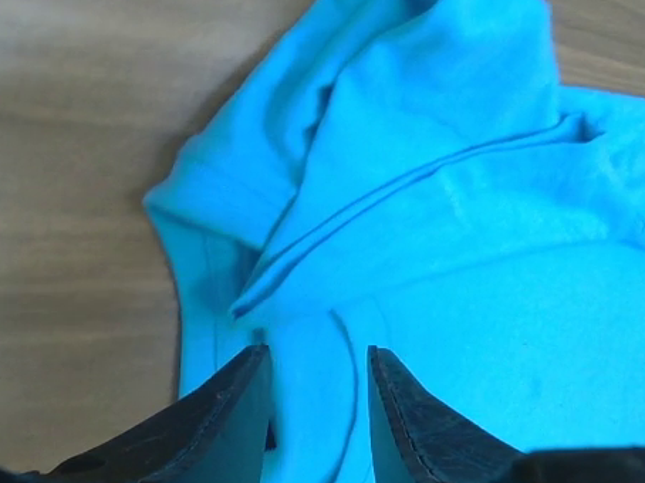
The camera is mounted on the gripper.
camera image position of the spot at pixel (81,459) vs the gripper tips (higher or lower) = Lower.
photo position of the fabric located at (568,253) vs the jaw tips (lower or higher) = Higher.
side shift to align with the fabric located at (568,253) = 11.6 centimetres to the right.
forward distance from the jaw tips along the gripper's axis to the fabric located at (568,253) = 10.2 centimetres.
